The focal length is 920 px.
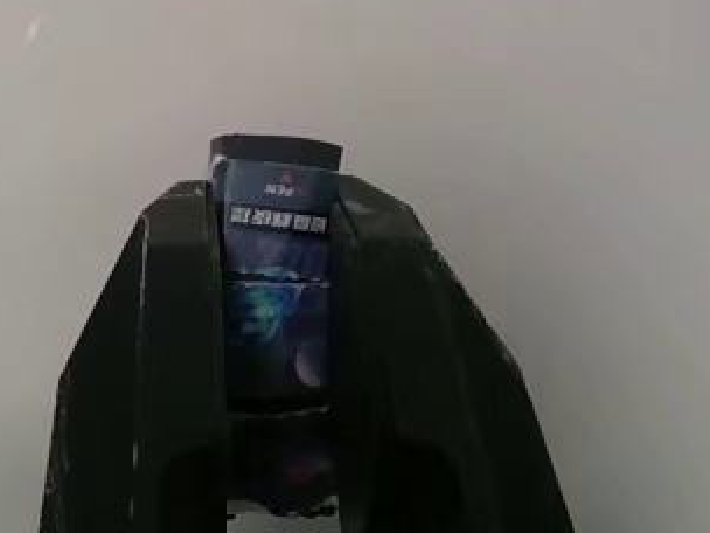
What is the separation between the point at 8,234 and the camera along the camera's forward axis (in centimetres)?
15.8

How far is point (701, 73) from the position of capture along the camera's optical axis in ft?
0.642

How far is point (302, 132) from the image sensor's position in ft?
0.570

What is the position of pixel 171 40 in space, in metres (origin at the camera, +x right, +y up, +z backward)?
(-0.034, 0.042, -0.167)

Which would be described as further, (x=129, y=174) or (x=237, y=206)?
(x=129, y=174)

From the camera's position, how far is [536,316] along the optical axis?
0.185m

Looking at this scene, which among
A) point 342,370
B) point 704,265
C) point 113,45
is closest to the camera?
point 342,370

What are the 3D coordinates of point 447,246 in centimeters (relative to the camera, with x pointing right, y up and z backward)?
(1.7, 0.4, -18.1)

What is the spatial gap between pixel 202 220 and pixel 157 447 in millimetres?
36

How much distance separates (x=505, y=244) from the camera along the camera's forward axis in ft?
0.603

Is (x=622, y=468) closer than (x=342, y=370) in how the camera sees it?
No

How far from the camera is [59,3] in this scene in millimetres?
161

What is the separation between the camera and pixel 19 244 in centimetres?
15.9

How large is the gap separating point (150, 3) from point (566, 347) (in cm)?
10.2

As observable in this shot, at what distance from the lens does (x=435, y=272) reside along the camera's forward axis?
101mm

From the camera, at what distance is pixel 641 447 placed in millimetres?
189

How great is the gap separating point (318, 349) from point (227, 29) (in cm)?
8.2

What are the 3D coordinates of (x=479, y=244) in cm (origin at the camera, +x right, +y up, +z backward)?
(2.3, 0.5, -18.2)

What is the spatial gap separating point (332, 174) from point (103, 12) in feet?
0.239

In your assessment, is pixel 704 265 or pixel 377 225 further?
pixel 704 265

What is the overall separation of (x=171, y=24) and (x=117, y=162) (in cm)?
2.8

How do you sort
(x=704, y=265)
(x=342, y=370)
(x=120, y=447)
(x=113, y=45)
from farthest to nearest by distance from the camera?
(x=704, y=265) > (x=113, y=45) > (x=342, y=370) > (x=120, y=447)
